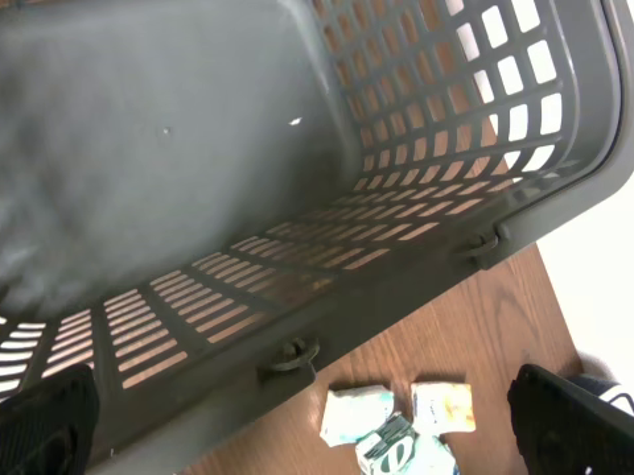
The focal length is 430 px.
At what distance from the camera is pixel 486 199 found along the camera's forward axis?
0.232 meters

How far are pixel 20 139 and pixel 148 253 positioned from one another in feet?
0.438

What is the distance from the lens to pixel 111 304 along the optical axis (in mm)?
328

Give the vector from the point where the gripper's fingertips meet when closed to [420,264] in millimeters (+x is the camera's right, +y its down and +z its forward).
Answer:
(48, -23, 88)

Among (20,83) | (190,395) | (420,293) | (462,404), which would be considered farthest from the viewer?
(462,404)

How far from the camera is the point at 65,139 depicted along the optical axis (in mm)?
342

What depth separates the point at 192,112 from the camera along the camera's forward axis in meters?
0.389

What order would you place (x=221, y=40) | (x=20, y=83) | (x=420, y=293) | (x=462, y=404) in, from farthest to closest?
1. (x=462, y=404)
2. (x=221, y=40)
3. (x=20, y=83)
4. (x=420, y=293)

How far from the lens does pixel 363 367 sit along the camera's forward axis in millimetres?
485

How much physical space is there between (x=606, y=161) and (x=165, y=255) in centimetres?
32.6

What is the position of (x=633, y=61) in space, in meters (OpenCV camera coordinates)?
(0.174, -0.097, 0.242)

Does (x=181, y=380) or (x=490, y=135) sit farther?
(x=490, y=135)

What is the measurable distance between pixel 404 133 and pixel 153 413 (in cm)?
34.0

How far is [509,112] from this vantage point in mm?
310

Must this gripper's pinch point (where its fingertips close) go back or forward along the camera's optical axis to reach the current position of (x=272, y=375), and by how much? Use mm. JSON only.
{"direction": "forward", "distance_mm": 50}

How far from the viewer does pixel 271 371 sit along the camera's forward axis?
14.5cm

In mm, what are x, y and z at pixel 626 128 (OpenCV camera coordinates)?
(168, -59, 237)

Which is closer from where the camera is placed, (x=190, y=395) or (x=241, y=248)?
(x=190, y=395)

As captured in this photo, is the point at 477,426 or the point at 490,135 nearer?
the point at 490,135

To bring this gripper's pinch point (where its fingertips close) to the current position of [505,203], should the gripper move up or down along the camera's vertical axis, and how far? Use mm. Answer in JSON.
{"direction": "up", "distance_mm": 51}

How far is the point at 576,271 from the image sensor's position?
0.602 m

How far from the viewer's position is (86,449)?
92mm

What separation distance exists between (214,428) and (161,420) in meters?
0.016

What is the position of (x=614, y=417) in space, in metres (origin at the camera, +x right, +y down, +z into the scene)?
(0.048, 0.029, 0.071)

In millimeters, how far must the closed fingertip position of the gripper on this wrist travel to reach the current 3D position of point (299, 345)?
57

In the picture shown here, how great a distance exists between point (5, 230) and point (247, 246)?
18.9 cm

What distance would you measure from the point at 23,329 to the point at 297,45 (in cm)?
35.6
